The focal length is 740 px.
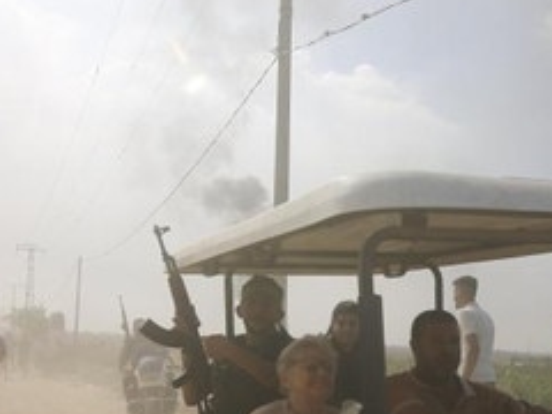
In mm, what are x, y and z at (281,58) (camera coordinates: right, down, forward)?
(161, -2606, 13708)

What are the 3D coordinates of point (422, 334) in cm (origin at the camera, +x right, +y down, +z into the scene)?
(68, 59, 334)

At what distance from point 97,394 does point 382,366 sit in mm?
23885

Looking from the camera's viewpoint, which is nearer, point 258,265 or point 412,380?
point 412,380

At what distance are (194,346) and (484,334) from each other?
3.36m

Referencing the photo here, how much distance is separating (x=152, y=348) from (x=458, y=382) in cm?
1069

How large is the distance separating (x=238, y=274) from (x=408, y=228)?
3.00 meters

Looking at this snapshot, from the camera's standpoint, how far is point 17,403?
65.1 ft

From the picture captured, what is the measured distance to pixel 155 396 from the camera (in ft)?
41.1

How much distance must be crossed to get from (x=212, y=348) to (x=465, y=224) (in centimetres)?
167

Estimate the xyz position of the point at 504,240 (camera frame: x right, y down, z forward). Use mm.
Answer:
(887, 129, 2790)

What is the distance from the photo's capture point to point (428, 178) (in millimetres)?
2107

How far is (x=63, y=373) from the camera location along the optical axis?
4072 centimetres

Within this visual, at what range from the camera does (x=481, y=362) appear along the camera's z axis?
6698mm

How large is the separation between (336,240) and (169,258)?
4.10 ft

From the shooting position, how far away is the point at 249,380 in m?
4.19

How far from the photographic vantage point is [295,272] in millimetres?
5173

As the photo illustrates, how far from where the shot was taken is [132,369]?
1367 centimetres

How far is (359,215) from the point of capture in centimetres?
216
